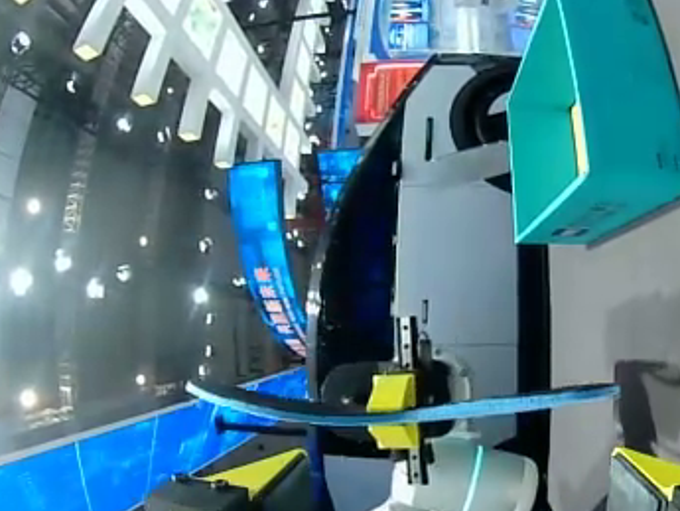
> I'm trying to figure out how much farther back point (192,253) is than point (635,111). Any idea? Give it in cm. No need to be exact. Say it as you would aloud.
Six hundred twenty-four centimetres
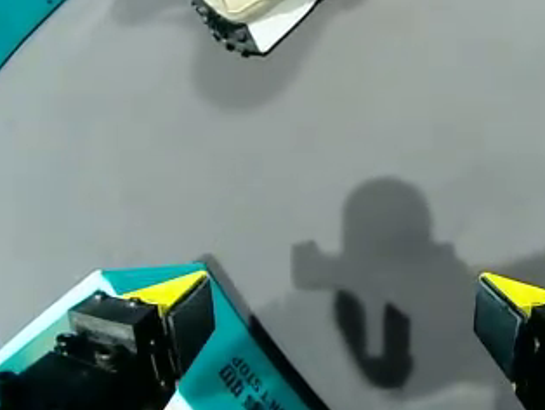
> I'm trying to figure out how much farther back point (148,79) is than point (66,303). Any idea? Give it in cm. No need to be exact. Say it as you would aloud.
Sixteen centimetres
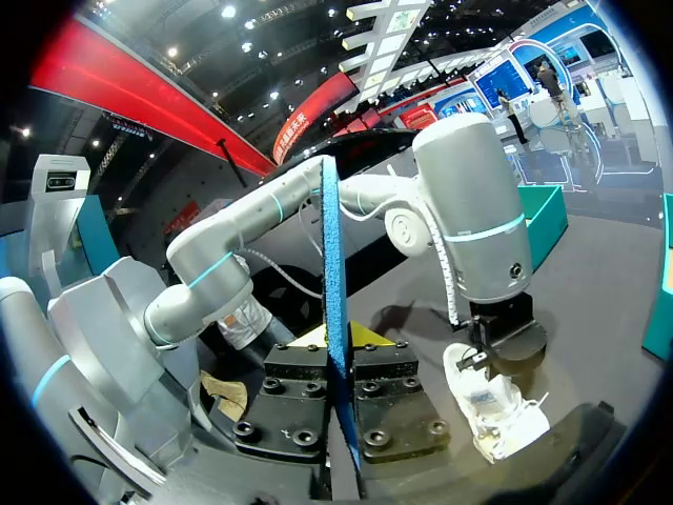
> I'm trying to figure out how much farther back point (203,179) is than point (194,300). Any idea? Give it in cm. No need to be exact. Say it as you would aloud.
Five hundred one centimetres
